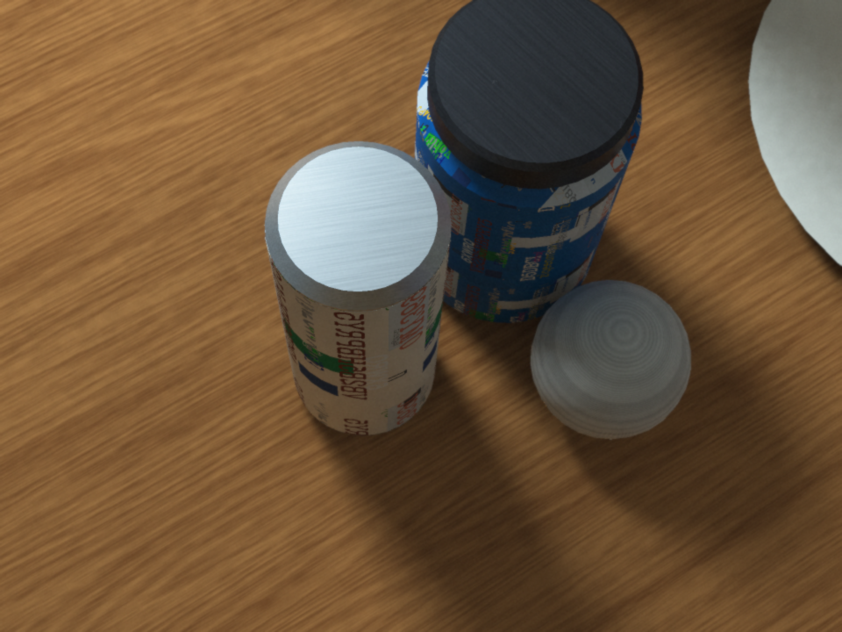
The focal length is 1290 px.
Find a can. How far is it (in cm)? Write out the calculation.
Location: (360, 282)
Edges: (275, 288), (444, 288)
Apparent size = 444 − 275 = 169 px
Actual size ≈ 4.9 cm
Depth = focal length × actual size ÷ apparent size = 1290 × 4.9 ÷ 169 = 37.4 cm
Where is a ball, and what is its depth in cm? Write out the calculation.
Location: (610, 359)
Edges: (531, 359), (689, 359)
Apparent size = 689 − 531 = 158 px
Actual size ≈ 5.5 cm
Depth = focal length × actual size ÷ apparent size = 1290 × 5.5 ÷ 158 = 44.9 cm
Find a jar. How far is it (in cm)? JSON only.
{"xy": [527, 147], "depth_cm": 38.3}
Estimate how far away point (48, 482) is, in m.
0.470
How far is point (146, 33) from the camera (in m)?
0.540
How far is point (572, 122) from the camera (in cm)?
38.7
